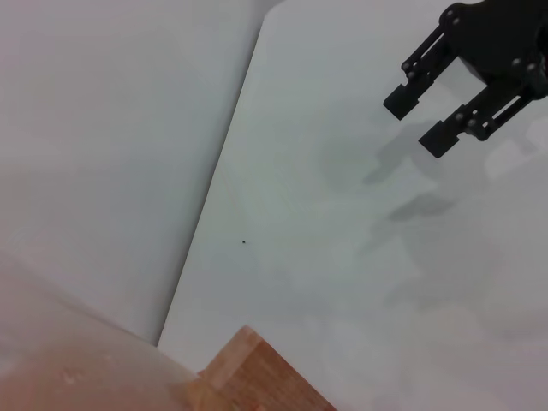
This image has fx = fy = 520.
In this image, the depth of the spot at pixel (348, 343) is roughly 380 mm.
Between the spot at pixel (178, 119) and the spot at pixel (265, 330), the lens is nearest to the spot at pixel (265, 330).
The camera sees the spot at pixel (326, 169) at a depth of 477 mm.
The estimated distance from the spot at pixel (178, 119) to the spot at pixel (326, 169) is 153 mm.
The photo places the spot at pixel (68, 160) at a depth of 390 mm.
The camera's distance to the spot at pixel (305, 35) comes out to 598 mm.
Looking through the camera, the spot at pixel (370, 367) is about 365 mm away.
